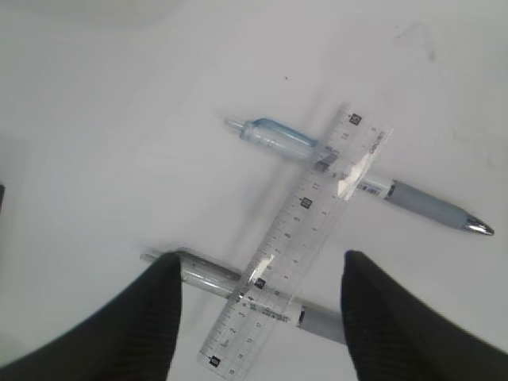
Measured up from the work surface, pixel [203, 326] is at 0.0 centimetres.
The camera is 21.3 centimetres above the work surface.
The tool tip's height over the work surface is 9.5 centimetres.
